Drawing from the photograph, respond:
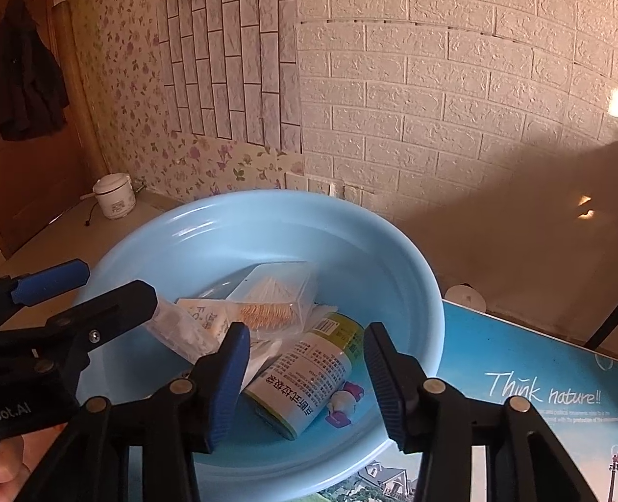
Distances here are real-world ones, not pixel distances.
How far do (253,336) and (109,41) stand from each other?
166.4 cm

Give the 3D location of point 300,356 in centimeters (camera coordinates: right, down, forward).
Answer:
(-0.6, 7.2, 19.6)

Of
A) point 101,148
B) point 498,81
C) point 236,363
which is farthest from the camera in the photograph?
point 101,148

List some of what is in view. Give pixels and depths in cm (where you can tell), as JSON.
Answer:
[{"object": "green-and-white roll", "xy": [305, 369], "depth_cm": 18.7}, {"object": "light blue basin", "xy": [428, 296], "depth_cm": 16.9}, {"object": "small pink toy", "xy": [344, 399], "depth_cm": 18.5}, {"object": "clear toothpick box", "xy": [276, 296]}, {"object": "mat", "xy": [525, 355], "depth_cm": 22.6}]

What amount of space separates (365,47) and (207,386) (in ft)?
2.49

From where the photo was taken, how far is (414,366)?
0.09 meters

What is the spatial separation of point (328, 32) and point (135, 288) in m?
0.76

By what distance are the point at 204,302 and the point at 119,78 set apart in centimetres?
152.2

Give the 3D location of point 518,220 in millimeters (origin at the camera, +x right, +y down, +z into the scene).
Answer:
(544, -79, 637)

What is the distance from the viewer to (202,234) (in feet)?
0.89

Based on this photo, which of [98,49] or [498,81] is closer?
[498,81]

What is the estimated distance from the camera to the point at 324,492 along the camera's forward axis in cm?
15.4

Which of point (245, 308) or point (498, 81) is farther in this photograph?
point (498, 81)

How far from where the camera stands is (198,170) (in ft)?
3.92

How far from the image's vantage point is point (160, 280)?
0.25 metres

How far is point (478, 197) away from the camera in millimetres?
673

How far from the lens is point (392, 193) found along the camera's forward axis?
0.81 m

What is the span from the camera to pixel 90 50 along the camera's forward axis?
108.4cm
